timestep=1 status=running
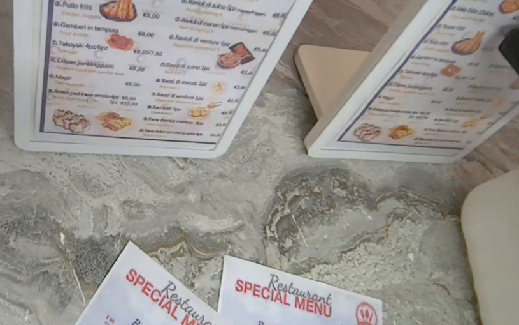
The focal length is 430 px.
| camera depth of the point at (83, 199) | 294 mm |
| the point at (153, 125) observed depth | 300 mm |
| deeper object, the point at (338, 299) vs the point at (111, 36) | the point at (338, 299) |
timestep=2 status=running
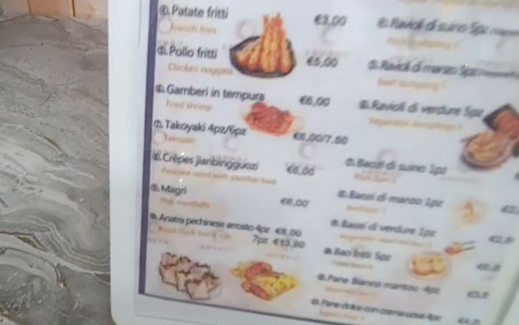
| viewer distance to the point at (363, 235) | 178 mm |
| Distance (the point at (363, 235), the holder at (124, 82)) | 103 mm |
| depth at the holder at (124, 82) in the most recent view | 140 mm |
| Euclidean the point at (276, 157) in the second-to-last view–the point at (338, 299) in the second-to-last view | 114 mm |
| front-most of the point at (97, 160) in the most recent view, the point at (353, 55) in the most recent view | the point at (353, 55) in the most recent view |
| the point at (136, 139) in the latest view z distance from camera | 150 mm |
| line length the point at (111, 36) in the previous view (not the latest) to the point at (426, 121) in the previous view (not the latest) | 272 mm |
